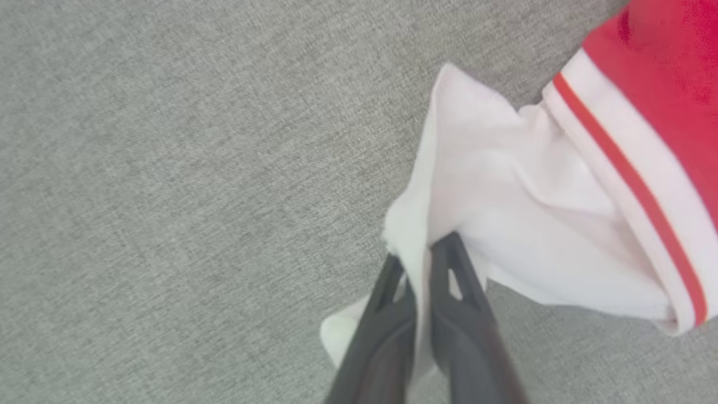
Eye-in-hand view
(1) In the actual world, point <602, 126> is how far from point <552, 108>?
Solution: 1.7 cm.
(2) how far away is point <122, 7> from the camera in this shot
Solution: 18.4 cm.
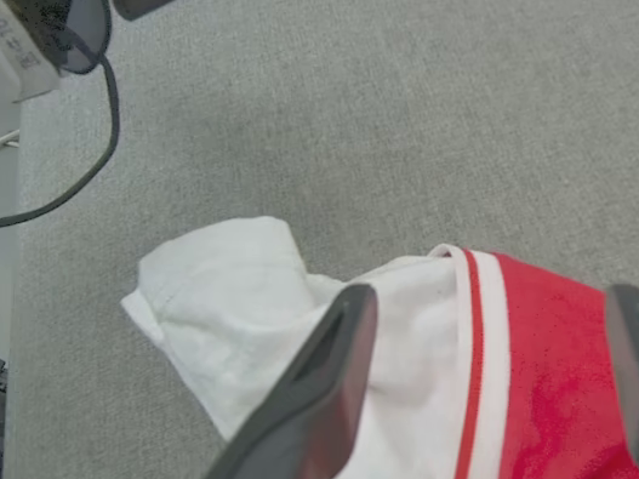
(3) In the actual world, point <509, 178> is how far from point <358, 252>?
Solution: 7.6 cm.
(4) how far away is point <238, 198> from the camera in this shot
Solution: 28.5 cm.
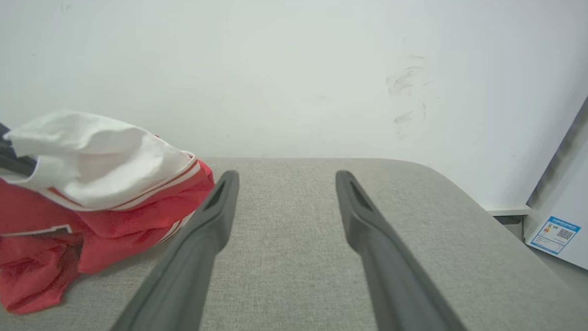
(5) In the actual world, point <358, 292> is how far from point <525, 63>?
Solution: 71.6 cm.
(6) how far away is point <536, 196> from the camera in this shot
Solution: 76.7 cm.
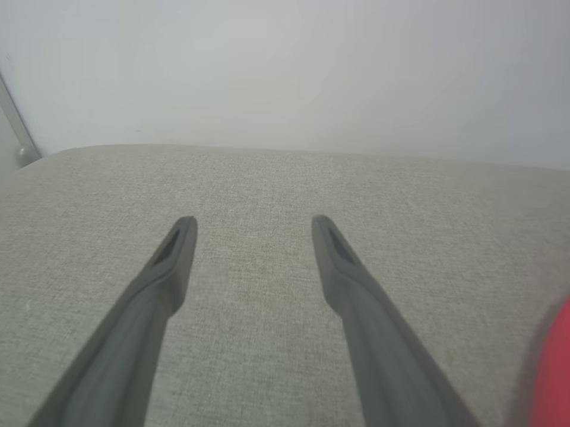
(7) In the actual world, point <398, 140> is how far from point <0, 117>?
Solution: 80.3 cm.
(8) how far away is point <0, 117> from the camera in this shot
Solution: 53.7 cm.
